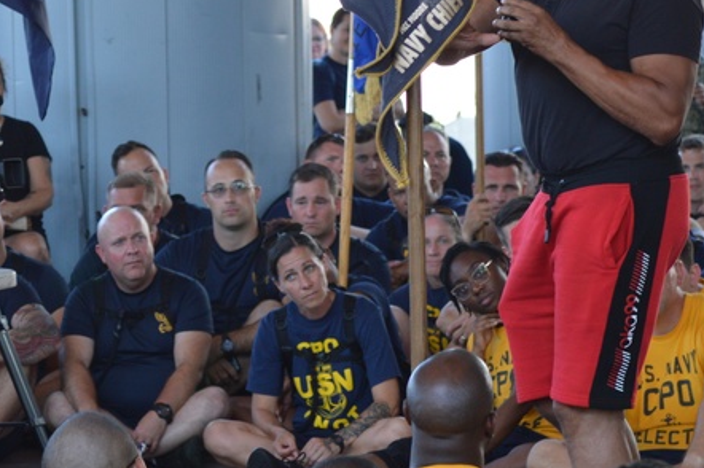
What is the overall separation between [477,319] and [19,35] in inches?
165

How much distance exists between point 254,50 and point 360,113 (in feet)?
5.61

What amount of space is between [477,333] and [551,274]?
2.61m

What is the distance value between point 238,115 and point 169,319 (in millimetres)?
2580

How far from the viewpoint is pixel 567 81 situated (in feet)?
15.8

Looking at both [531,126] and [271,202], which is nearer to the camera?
[531,126]

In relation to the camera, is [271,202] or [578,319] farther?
[271,202]

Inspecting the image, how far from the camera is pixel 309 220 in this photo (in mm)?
9308

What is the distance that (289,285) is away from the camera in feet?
25.4

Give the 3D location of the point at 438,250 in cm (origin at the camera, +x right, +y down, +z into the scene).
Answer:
(38, 7, 869)

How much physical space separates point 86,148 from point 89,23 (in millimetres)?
687

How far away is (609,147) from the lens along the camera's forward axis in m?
4.78

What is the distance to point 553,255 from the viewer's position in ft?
16.1

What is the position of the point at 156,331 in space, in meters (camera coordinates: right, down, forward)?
(-0.84, 0.42, 8.61)

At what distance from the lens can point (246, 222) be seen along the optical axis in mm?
9230

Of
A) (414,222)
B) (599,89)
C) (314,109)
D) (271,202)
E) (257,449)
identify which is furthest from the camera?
(314,109)

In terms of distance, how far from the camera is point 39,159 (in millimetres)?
10083

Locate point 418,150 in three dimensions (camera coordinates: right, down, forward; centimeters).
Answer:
(21, -27, 637)

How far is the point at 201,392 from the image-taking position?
27.7 feet

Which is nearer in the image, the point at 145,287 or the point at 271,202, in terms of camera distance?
the point at 145,287

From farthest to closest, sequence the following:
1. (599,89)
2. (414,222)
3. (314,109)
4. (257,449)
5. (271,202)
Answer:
(314,109) > (271,202) > (257,449) > (414,222) > (599,89)

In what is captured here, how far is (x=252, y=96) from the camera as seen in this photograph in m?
11.0

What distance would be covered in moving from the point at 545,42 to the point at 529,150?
432mm
